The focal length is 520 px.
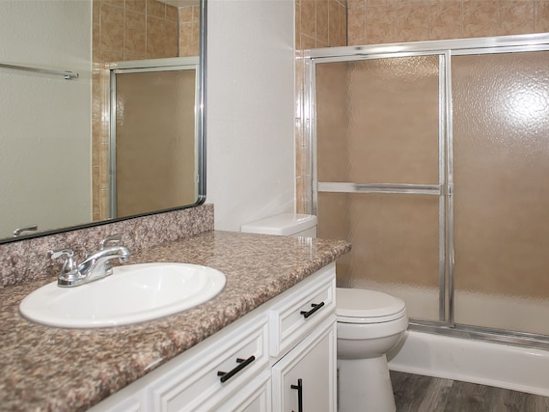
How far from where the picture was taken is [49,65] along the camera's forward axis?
130cm

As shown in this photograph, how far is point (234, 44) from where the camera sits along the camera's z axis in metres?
2.19

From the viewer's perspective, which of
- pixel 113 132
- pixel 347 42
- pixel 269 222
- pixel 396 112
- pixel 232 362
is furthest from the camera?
pixel 347 42

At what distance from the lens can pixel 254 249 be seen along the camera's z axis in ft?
5.22

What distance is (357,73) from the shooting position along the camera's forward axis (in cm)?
281

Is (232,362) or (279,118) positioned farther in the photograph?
(279,118)

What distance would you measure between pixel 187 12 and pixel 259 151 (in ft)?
2.38

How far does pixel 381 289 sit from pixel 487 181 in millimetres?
801

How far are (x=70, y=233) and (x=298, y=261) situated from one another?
23.7 inches

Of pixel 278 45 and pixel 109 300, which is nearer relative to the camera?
pixel 109 300

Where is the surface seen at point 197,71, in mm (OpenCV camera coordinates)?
(-286, -497, 1940)

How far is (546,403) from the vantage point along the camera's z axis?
2.39m

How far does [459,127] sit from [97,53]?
6.02 ft

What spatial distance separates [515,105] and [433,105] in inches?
15.1

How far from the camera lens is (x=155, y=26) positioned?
1725 millimetres

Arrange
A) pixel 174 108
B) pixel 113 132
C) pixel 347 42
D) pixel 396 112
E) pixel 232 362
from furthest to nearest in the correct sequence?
pixel 347 42 → pixel 396 112 → pixel 174 108 → pixel 113 132 → pixel 232 362

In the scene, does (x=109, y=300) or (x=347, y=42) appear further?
(x=347, y=42)

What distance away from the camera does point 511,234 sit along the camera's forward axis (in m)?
2.56

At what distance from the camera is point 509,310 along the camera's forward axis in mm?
2622

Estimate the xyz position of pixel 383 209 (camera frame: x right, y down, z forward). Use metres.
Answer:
(0.58, 0.02, 2.79)

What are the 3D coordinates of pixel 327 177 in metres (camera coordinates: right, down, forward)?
(0.29, -0.16, 2.88)

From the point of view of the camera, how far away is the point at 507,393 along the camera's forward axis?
2496 millimetres

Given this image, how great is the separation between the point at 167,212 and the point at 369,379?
1164 mm
